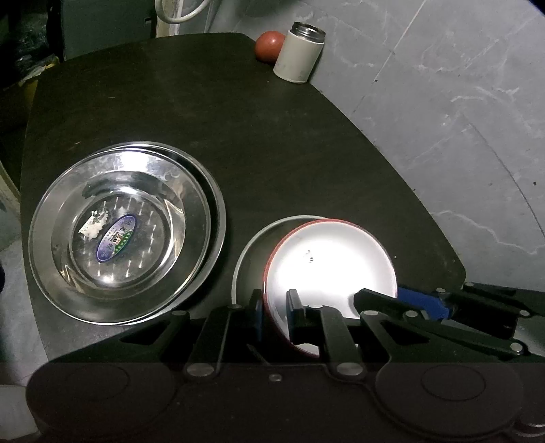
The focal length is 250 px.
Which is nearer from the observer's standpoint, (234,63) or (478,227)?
(478,227)

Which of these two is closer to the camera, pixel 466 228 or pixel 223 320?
pixel 223 320

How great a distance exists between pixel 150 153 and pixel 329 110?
11.91 inches

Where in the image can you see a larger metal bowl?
[250, 259]

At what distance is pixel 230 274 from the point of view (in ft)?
0.69

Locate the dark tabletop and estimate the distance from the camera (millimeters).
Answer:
(273, 136), 306 millimeters

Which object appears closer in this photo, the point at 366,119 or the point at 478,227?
the point at 478,227

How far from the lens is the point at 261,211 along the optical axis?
0.25 metres

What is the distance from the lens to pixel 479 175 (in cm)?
25.4

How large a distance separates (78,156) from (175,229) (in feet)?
0.53

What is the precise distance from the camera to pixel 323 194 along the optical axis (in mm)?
284

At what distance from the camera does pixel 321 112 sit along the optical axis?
372mm

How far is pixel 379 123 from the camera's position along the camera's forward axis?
353 mm

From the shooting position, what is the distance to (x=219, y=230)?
7.51 inches

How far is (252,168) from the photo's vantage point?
0.27 m

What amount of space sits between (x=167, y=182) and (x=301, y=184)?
0.14 meters

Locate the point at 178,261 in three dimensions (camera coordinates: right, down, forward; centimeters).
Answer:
(-7.4, 2.1, 18.2)

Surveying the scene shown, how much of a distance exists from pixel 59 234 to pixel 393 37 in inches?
18.19

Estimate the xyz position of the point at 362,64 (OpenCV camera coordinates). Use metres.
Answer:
(0.139, -0.269, 0.323)

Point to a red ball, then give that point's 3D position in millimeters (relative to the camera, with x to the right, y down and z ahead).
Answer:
(269, 46), at (-12, -342, 375)
